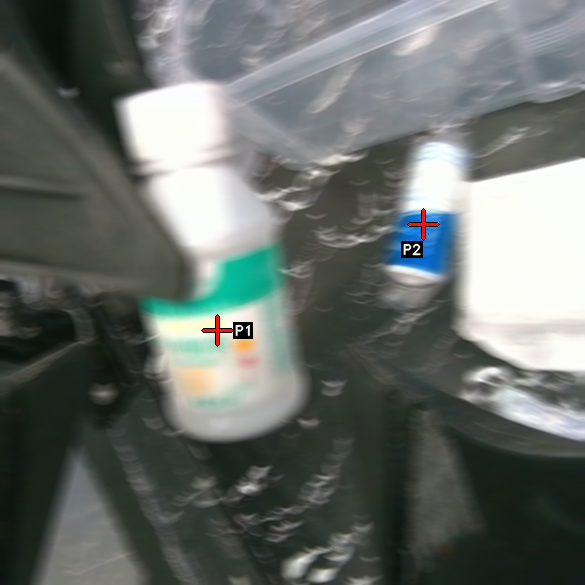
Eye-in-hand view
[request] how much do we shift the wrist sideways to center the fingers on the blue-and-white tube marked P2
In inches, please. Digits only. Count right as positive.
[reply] 5
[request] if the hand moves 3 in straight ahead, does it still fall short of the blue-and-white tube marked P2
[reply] Yes.
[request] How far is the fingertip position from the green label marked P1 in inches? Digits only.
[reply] 1
